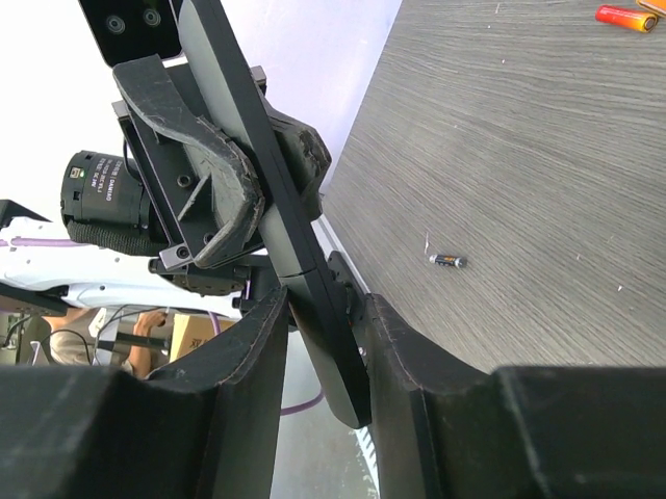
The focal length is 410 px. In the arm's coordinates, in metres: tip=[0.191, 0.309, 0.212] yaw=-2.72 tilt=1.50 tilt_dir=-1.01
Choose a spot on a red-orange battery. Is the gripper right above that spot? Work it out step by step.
Red-orange battery: at (641, 21)
Spot straight below the gripper: (326, 298)
Gap right in the picture ≈ 0.083 m
Gap up in the picture ≈ 0.194 m
Picture right, in the arm's axes = (cos(yaw), sin(yaw)) = (cos(-2.72), sin(-2.72)) = (-0.912, -0.409)
Picture up, in the arm's axes = (-sin(yaw), cos(yaw)) = (0.409, -0.912)
Move = gap right × picture right + gap up × picture up = 0.083 × (-0.912, -0.409) + 0.194 × (0.409, -0.912) = (0.004, -0.211) m
Target = tip + move = (0.191, 0.309) + (0.004, -0.211) = (0.195, 0.098) m
Length of the move = √(0.004² + (-0.211)²) = 0.211 m
Lined up (within 0.02 m)? 0.211 ≥ 0.02, so no
